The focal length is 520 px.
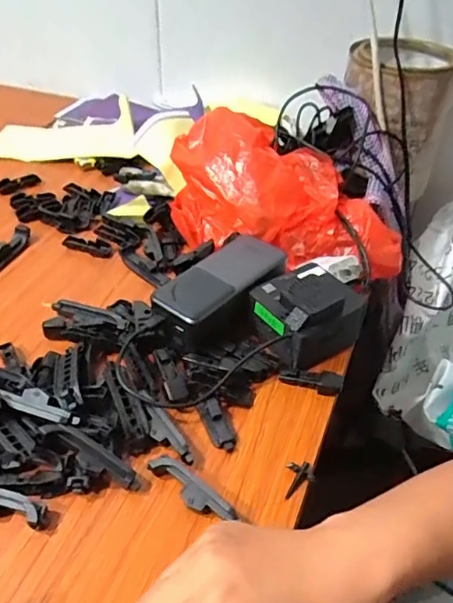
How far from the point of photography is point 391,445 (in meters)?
0.721

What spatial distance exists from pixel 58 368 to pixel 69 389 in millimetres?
39

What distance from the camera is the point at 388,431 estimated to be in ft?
2.342

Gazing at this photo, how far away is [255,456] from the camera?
0.372 m

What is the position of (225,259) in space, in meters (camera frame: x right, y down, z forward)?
(-0.001, -0.037, 0.467)

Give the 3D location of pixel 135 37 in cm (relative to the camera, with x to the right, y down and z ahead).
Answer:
(-13.2, -38.2, 79.7)

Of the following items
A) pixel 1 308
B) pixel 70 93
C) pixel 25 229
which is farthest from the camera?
pixel 70 93

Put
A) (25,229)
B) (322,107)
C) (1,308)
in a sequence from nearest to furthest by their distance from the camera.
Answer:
1. (1,308)
2. (25,229)
3. (322,107)

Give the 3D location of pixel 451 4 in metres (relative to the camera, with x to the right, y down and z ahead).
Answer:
(0.281, -0.370, 0.677)

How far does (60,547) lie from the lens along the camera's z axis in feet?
1.035

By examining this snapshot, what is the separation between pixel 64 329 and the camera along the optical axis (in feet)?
1.455

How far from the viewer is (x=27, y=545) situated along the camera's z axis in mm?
316

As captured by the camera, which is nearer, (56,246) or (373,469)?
(56,246)

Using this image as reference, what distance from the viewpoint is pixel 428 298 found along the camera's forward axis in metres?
0.633

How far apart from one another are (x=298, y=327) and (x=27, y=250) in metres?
0.317

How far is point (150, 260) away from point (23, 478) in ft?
0.840

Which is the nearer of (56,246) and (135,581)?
(135,581)

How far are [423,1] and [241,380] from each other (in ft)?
1.779

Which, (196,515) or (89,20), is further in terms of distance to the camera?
(89,20)

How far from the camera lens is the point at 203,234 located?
0.550 metres

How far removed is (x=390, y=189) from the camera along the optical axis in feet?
1.917

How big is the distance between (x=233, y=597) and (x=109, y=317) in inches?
11.65

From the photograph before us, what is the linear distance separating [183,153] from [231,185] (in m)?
0.066
